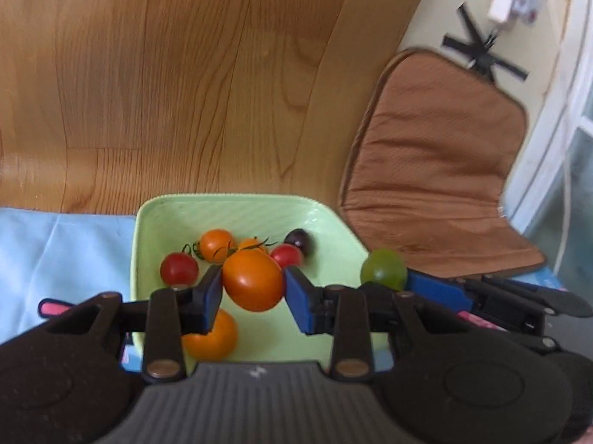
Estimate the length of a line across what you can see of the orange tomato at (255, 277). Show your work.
Physical size ~ 2.4 cm
Endpoints: (233, 300), (273, 260)
Size in the image = sqrt((273 - 233)**2 + (300 - 260)**2) = 57 px
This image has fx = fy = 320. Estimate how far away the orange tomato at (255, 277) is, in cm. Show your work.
Distance from the camera = focal length * physical size / size in the image = 320 * 2.4 / 57 = 13.5 cm
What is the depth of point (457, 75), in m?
0.288
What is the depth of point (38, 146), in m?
0.250
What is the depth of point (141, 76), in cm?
23.6
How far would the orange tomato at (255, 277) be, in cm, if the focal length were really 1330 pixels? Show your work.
Distance from the camera = focal length * physical size / size in the image = 1330 * 2.4 / 57 = 56.0 cm
